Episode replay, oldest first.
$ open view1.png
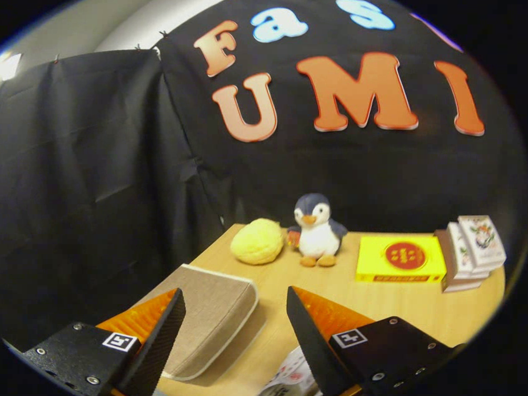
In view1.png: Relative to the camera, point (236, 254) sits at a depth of 59.6 centimeters.
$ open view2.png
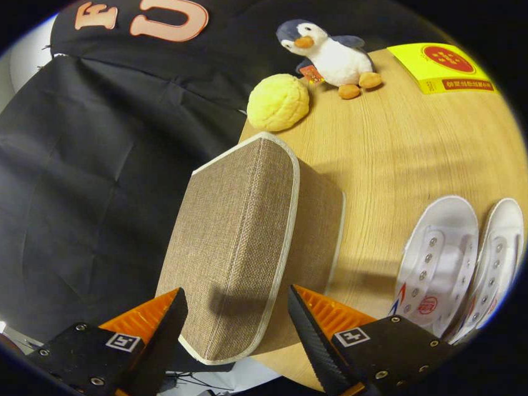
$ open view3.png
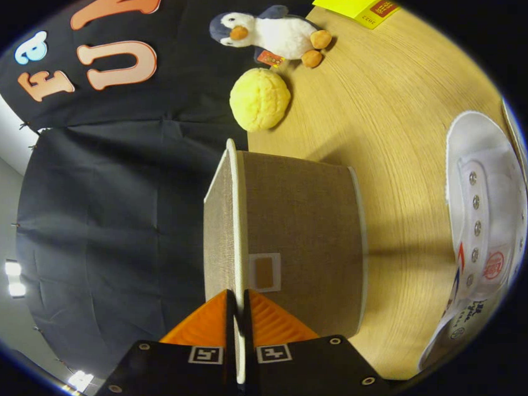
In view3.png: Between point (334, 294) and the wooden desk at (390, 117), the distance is 24.7 centimeters.
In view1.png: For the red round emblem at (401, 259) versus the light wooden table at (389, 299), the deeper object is the red round emblem.
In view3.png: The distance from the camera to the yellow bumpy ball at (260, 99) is 36.9 centimeters.
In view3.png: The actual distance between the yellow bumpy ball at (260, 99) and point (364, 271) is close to 38.4 centimeters.
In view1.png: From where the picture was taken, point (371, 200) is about 66.3 centimeters away.
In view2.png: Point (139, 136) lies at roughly 74.8 centimeters from the camera.
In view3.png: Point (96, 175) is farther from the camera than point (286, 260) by 58.2 centimeters.
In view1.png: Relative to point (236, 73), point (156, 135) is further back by 22.0 centimeters.
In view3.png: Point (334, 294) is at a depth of 19.1 centimeters.
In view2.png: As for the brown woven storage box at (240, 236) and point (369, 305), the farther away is point (369, 305).
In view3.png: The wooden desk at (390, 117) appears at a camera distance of 20.4 centimeters.
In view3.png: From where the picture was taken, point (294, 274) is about 17.3 centimeters away.
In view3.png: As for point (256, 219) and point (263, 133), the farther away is point (263, 133).
